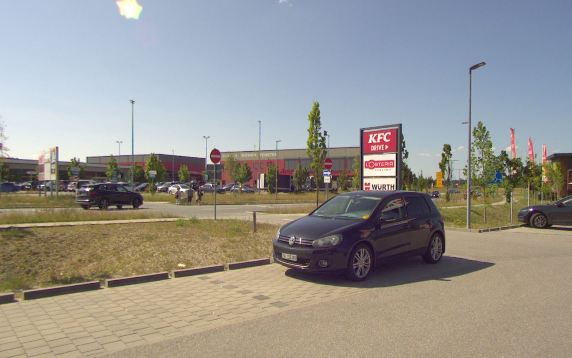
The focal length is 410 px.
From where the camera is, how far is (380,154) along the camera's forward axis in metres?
20.8

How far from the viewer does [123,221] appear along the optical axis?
1656cm

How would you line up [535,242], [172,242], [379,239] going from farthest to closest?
[535,242] > [172,242] > [379,239]

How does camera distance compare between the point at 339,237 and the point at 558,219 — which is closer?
the point at 339,237

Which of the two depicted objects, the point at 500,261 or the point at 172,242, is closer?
the point at 500,261

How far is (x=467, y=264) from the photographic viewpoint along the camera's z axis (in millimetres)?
8563

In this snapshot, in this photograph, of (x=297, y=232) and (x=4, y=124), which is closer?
(x=297, y=232)

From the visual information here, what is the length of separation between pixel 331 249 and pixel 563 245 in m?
8.43

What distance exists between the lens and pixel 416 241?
8240 millimetres

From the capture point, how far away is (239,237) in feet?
39.4

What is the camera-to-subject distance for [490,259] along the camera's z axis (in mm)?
9085

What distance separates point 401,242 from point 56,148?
116ft

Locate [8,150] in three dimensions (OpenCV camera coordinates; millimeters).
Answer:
(-22965, -2273, 33947)

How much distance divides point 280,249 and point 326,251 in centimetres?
106

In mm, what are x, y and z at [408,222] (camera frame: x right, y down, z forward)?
(2307, 790, 7830)

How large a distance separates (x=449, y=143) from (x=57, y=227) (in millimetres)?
39056

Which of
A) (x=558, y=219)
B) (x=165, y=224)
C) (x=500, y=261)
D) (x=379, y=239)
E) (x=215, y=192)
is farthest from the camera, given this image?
(x=215, y=192)

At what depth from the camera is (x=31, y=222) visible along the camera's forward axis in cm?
1585

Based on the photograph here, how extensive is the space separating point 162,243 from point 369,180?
13.0 m

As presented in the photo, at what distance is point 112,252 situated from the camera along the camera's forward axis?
440 inches

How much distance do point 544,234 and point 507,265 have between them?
707 cm

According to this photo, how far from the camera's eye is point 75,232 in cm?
1273

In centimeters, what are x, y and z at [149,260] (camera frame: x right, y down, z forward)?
(-288, 165, 869)
